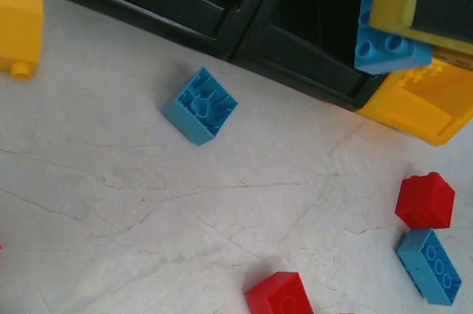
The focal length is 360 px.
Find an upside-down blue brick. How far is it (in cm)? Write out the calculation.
Location: (202, 104)
Endpoints: (181, 131), (222, 86)
Apparent size = √((222 - 181)² + (131 - 86)²) = 61 px
Actual size ≈ 3.7 cm
Depth = focal length × actual size / apparent size = 360 × 3.7 / 61 = 21.8 cm
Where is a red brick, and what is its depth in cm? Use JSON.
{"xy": [288, 311], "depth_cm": 22.5}
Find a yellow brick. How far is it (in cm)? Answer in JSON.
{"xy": [5, 21], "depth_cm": 15.9}
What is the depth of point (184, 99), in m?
0.220
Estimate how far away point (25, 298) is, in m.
0.172
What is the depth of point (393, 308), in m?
0.309
